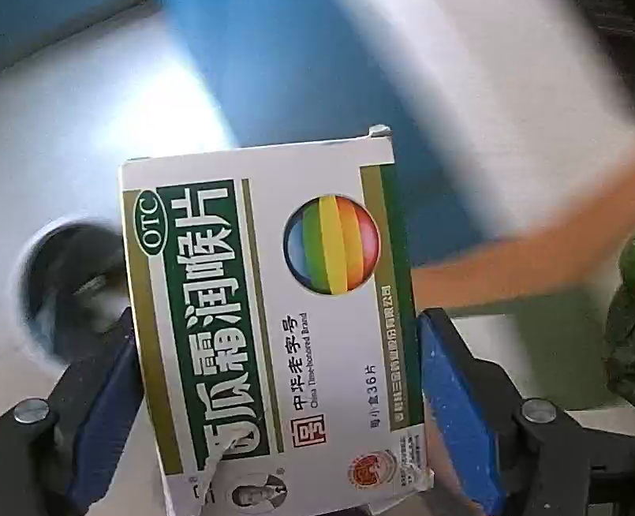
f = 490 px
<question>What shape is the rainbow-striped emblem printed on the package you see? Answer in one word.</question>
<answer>Circle</answer>
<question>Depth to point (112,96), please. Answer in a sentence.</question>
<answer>Point (112,96) sits about 92.2 cm away.</answer>
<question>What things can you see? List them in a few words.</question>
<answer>Medicine box, gripper jaws, round dark container, blurry arm</answer>
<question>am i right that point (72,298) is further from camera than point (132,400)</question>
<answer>Yes.</answer>
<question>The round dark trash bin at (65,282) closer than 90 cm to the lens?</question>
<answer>Yes.</answer>
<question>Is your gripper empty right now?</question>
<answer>No, it is holding a box.</answer>
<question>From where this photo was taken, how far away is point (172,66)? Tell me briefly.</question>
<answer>About 94.5 cm.</answer>
